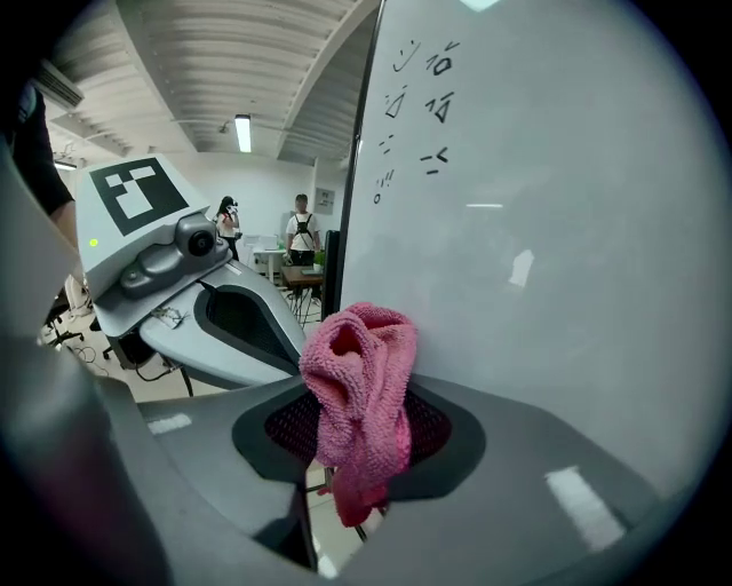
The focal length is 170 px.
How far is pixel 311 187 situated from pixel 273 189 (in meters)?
0.721

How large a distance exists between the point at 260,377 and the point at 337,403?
0.044m

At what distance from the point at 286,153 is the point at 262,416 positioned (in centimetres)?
382.6

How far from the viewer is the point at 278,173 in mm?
2739

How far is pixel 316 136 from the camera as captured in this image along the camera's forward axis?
84.09 inches

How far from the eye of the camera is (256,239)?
274.9cm

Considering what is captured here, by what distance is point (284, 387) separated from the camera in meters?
0.073

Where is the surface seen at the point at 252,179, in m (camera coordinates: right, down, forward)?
(-2.018, -1.983, 2.554)

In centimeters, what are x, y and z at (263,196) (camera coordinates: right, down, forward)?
(-183.8, -169.6, 275.5)

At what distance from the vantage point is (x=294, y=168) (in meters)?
2.840

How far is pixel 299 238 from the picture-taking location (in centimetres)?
241.8

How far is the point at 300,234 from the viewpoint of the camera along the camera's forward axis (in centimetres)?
241.5

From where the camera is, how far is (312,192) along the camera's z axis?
3.030 m

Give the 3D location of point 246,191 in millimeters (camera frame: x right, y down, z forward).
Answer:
(-2115, -1747, 2581)

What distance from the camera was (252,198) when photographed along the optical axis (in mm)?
2670
